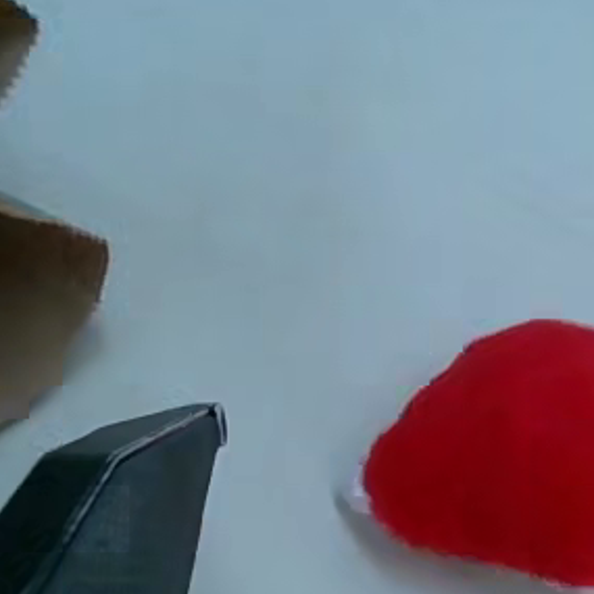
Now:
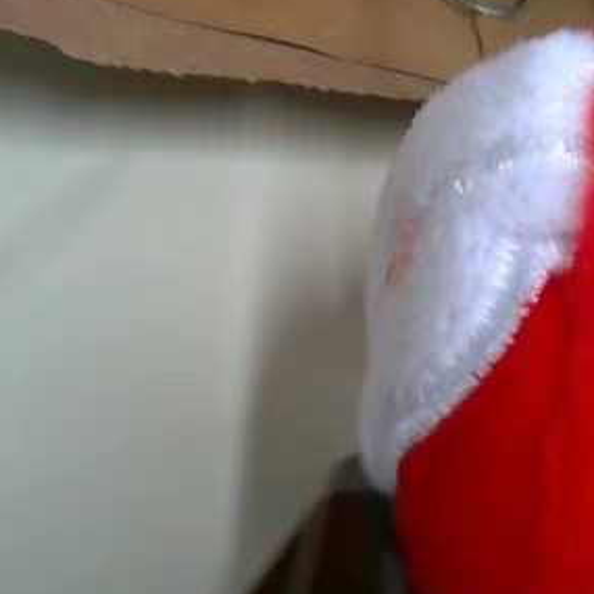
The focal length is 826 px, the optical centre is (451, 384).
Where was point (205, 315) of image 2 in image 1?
out of view
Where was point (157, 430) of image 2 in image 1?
out of view
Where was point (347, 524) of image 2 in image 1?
on the gripper
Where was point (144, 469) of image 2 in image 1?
out of view
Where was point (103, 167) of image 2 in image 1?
out of view
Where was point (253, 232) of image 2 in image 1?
out of view
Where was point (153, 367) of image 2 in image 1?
out of view
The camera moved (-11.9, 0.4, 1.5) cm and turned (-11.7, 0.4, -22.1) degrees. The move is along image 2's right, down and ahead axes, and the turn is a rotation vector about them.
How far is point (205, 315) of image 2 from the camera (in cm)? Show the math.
In image 1: out of view, so can't triangulate
Depth by eye ~ 12.9 cm
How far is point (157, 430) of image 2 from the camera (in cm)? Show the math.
In image 1: out of view, so can't triangulate
Depth by eye ~ 11.8 cm
